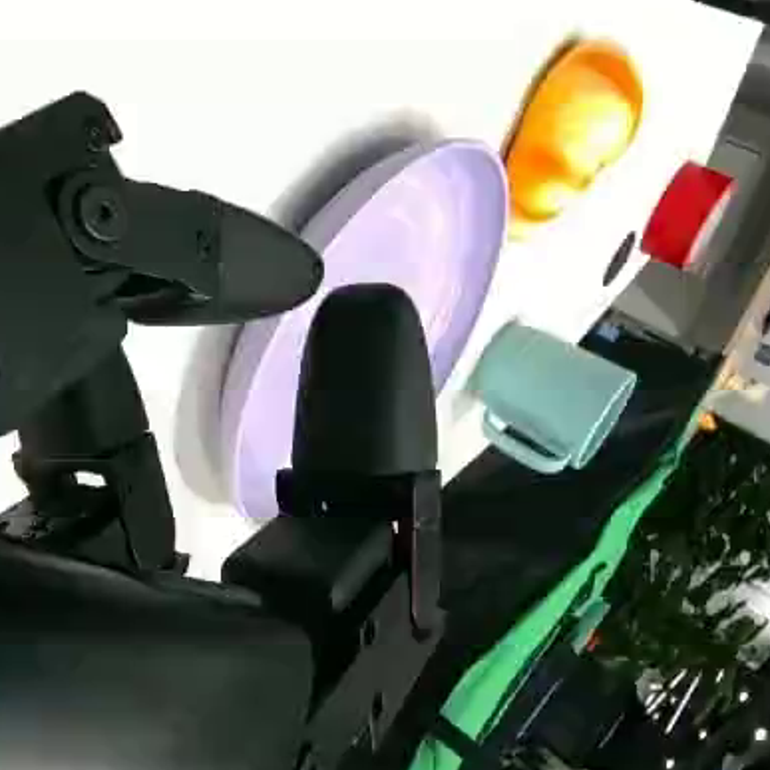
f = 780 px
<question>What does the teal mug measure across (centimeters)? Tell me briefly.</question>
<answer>About 11.2 centimetres, judging by the image.</answer>
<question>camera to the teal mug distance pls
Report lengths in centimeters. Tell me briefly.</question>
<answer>Estimated at 54.0 centimetres.</answer>
